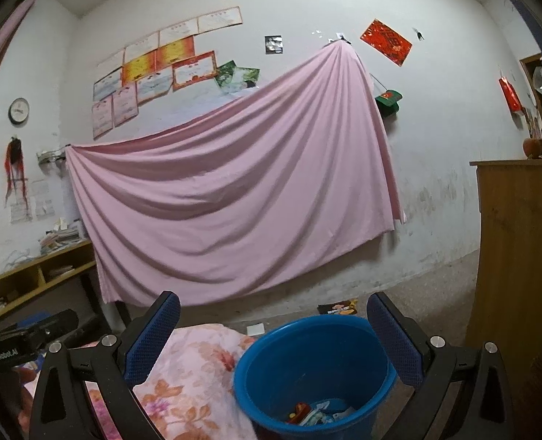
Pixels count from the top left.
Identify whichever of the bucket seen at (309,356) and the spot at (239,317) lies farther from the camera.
The spot at (239,317).
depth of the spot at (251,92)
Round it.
105 cm.
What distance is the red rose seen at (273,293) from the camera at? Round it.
Not in frame.
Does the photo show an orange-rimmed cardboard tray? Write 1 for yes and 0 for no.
0
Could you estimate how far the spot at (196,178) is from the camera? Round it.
108 cm.
